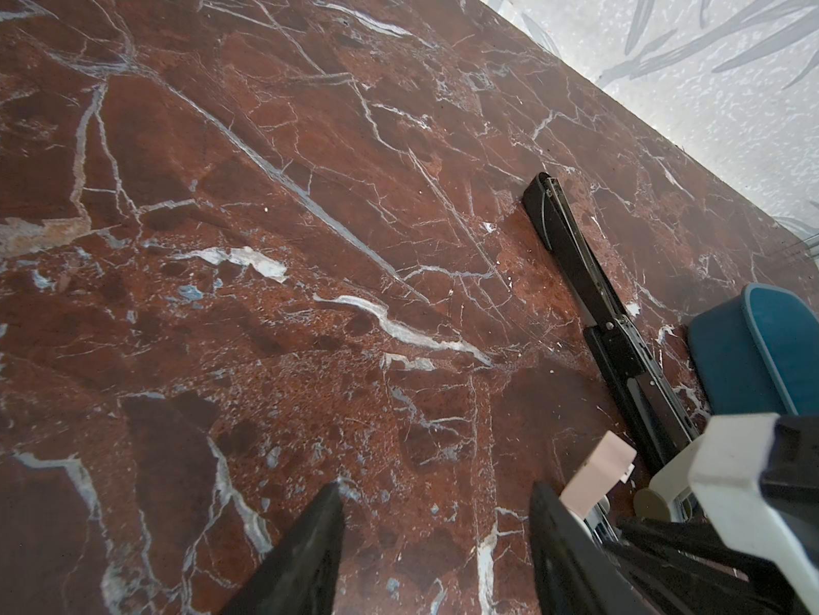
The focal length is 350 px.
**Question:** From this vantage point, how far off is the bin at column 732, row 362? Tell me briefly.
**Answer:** Approximately 31.7 centimetres.

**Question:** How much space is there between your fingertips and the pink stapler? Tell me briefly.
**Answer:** About 12.3 centimetres from the pink stapler.

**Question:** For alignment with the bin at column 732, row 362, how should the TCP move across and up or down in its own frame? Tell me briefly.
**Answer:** Shift 27.7 centimetres to the right and 9.8 centimetres down.

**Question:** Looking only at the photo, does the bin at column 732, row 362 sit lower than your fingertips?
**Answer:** No.

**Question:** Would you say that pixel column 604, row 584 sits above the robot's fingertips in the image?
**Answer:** No.

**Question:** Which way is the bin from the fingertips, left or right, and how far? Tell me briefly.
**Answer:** 27.7 centimetres to the right, approximately.

